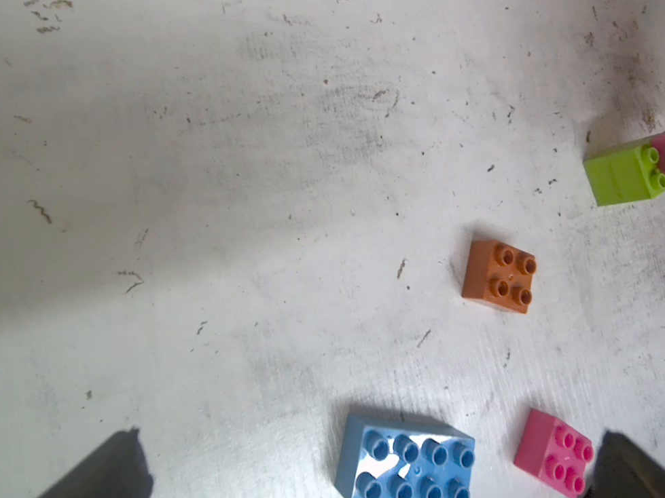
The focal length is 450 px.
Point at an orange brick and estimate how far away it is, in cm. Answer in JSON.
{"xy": [501, 269], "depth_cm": 24.7}
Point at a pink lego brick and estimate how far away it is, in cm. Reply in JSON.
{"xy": [555, 452], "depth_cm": 24.8}
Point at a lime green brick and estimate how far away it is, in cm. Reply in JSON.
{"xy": [627, 178], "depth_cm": 29.6}
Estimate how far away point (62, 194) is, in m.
0.18
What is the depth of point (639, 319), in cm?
31.8
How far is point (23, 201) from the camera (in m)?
0.18
